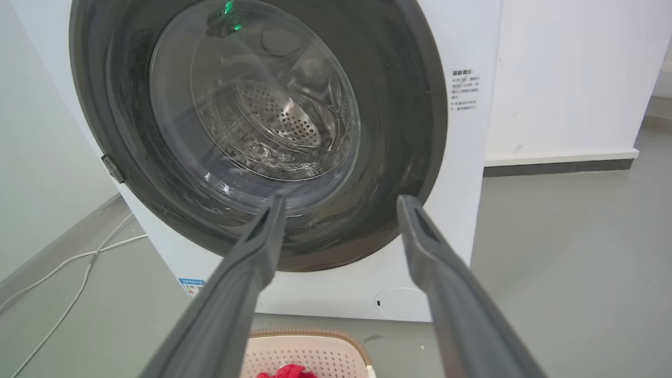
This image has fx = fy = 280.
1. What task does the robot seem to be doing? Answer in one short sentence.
It seems to be getting ready to load laundry into a washing machine.
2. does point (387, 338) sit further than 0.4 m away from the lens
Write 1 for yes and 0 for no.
1
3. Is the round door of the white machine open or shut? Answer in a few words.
It is shut.
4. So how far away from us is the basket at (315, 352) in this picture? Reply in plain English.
The z-distance from the camera to the basket at (315, 352) is 0.50 m.
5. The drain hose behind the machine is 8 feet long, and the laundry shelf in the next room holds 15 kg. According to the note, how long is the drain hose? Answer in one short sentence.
The drain hose is 8 feet long.
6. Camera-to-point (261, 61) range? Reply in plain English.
From where the picture was taken, point (261, 61) is about 0.38 m away.
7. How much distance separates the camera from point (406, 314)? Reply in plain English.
Point (406, 314) sits 0.59 m from the camera.
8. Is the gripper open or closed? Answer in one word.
Open
